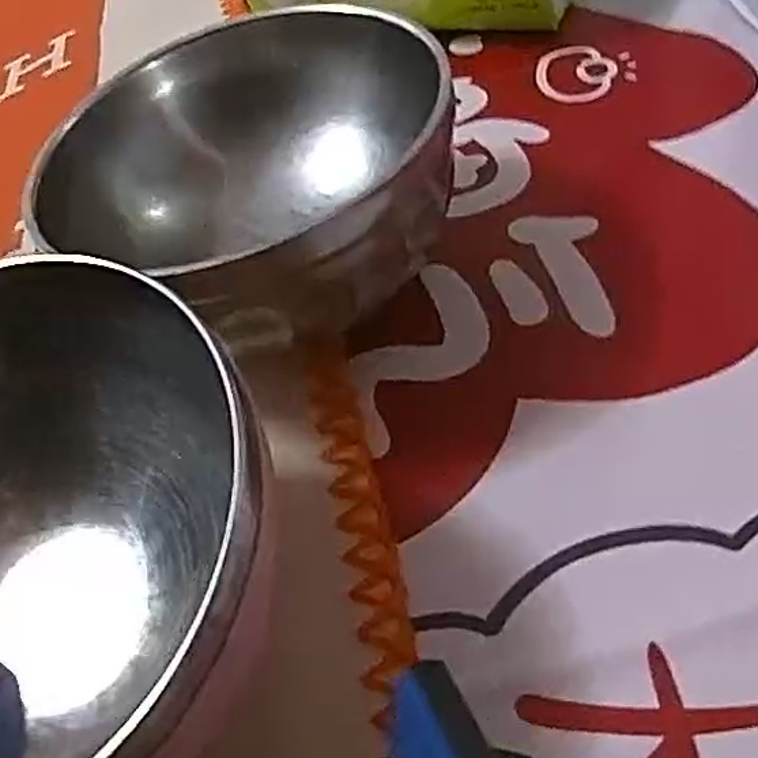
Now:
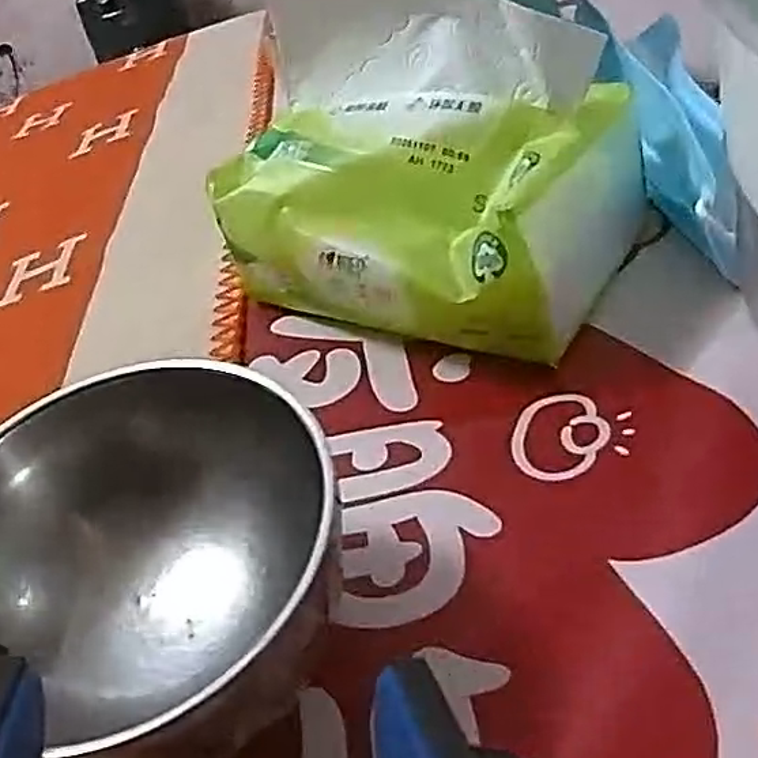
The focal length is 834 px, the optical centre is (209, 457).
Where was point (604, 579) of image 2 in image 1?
[649, 153]
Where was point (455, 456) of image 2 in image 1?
[491, 97]
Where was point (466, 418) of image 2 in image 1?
[491, 72]
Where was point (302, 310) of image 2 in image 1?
hidden
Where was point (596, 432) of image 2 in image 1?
[605, 67]
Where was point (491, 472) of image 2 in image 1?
[527, 102]
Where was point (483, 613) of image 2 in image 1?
[557, 188]
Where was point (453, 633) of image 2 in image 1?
[537, 205]
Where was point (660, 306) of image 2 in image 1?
out of view
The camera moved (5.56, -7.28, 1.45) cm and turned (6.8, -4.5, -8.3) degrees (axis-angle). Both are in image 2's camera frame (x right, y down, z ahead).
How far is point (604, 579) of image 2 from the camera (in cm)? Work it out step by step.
Same point in image 1: (649, 153)
Lens distortion: too large to triangulate
Depth by eye ≈ 18.7 cm
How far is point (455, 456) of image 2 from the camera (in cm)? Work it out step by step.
Same point in image 1: (491, 97)
Lens distortion: too large to triangulate
Depth by eye ≈ 23.2 cm
